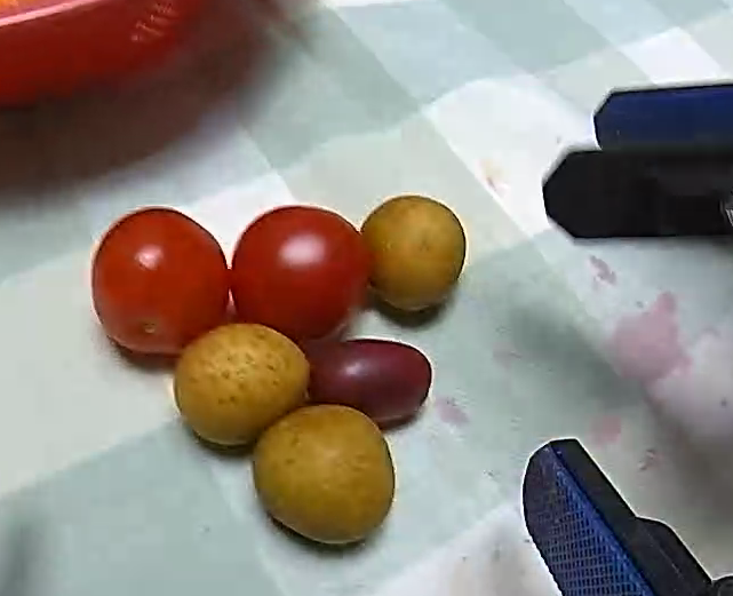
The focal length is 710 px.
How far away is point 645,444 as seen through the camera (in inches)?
6.53

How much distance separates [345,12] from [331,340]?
0.130 meters

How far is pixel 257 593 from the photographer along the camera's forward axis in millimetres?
133

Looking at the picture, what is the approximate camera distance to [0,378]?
14.6 centimetres

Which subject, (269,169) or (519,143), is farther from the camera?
(519,143)

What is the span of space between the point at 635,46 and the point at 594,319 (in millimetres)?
143

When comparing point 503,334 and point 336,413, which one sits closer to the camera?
point 336,413

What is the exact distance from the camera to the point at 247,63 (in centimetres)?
21.5

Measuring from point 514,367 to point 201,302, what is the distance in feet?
0.255

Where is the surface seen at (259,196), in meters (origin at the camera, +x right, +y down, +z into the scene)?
(-0.029, -0.027, 0.187)

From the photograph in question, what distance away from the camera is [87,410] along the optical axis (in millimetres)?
146

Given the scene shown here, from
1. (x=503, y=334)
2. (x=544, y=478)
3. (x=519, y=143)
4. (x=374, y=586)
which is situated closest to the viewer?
(x=544, y=478)

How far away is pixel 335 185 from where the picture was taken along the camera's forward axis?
0.193 m

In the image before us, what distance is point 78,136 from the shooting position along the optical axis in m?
0.188

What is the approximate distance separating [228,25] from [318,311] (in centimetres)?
12.6

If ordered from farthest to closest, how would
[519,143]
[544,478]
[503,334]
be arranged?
[519,143] > [503,334] > [544,478]

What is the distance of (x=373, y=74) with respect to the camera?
21.9 centimetres

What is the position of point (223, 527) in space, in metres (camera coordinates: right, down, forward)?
(-0.028, 0.048, 0.139)

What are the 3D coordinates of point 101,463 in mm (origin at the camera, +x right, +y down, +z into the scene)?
(-56, 36, 141)

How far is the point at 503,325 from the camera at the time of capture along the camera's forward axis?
178 mm

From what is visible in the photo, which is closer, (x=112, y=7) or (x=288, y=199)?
(x=112, y=7)

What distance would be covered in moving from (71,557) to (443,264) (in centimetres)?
10.4

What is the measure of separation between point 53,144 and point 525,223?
0.138 meters
